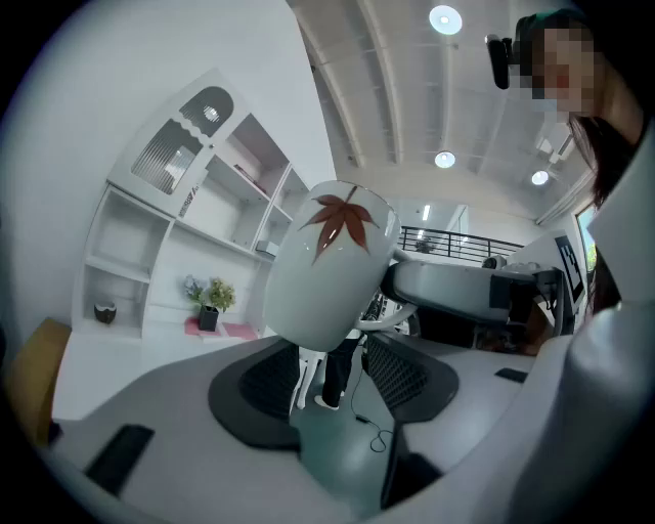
> depth from camera for the point at (238, 208)
89 cm.
> From where this photo was taken, how far away is the point at (249, 266)?
105 cm.
> Give me the depth of the point at (432, 243).
456 cm.
> Is the point at (407, 135) at a shallower depth than the point at (326, 384)?
No.
> How far away does the point at (375, 142) sit from the point where this was shot?
444 cm.
> I'd like the distance from the camera to the point at (253, 265).
108 cm.
